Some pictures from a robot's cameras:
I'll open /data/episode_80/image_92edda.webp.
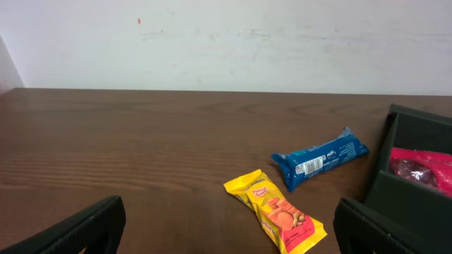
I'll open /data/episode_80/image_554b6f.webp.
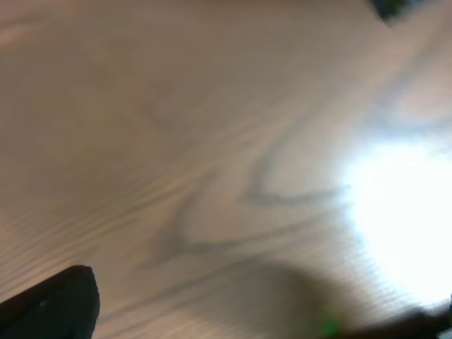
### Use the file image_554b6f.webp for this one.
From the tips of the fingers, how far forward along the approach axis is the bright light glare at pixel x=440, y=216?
7.0 inches

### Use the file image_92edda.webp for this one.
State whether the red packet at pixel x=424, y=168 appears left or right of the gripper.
right

